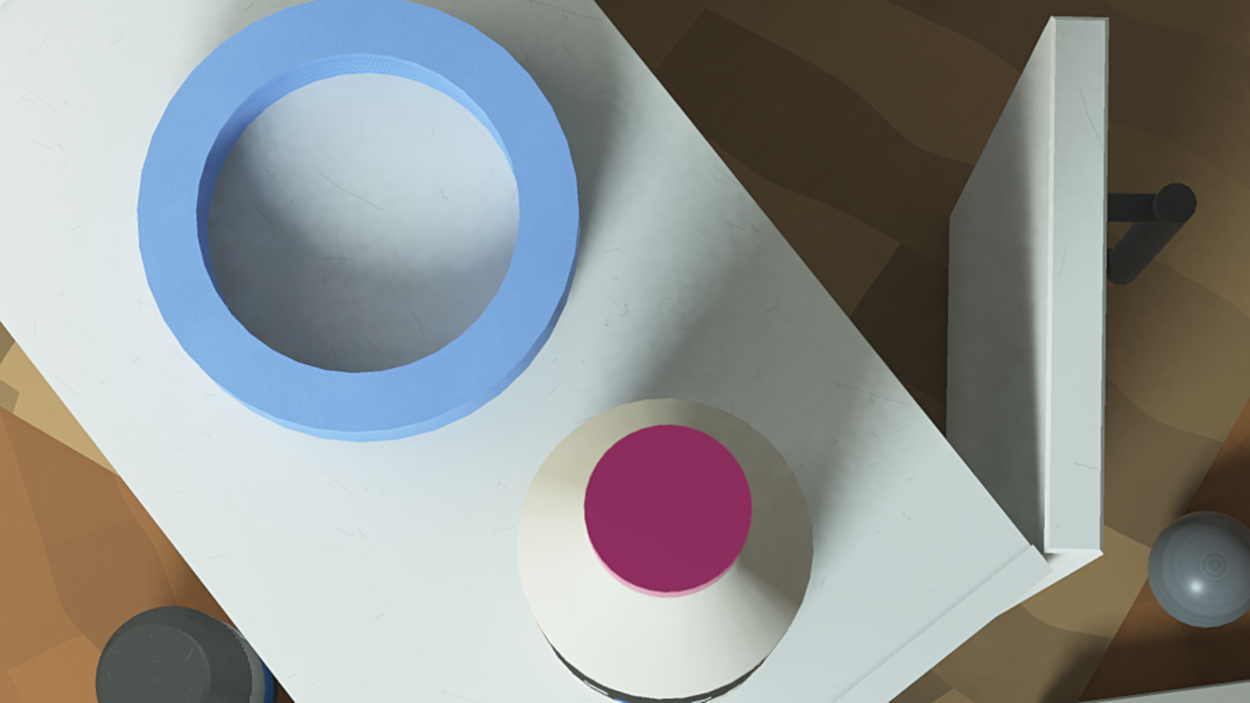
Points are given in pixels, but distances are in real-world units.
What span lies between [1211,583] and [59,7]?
0.439 m

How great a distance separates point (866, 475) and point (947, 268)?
12.99 inches

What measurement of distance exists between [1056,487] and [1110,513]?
12.49 inches

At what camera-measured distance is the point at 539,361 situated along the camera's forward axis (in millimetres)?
911

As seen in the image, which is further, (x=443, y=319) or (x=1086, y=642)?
(x=1086, y=642)

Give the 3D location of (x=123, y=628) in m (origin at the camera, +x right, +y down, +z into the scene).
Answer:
(-0.147, 0.081, 1.117)

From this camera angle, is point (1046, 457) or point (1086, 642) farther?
point (1086, 642)

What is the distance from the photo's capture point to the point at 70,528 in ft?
4.008

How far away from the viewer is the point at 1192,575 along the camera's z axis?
1.182 m

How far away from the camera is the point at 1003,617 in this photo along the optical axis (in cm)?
121.5

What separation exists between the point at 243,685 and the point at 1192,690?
0.974 feet

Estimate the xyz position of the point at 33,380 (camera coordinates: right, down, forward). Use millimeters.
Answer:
(-191, 9, 1226)

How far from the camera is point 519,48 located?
3.021ft

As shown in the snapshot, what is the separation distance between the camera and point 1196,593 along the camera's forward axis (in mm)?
1182

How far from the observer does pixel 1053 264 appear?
914 mm

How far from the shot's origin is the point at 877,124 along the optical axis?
1.235 metres

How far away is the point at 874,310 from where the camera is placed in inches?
48.33

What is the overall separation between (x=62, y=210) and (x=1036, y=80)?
9.62 inches

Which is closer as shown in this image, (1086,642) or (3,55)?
(3,55)

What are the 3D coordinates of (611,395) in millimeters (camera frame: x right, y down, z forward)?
(-3, 11, 910)

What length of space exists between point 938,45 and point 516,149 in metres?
0.372
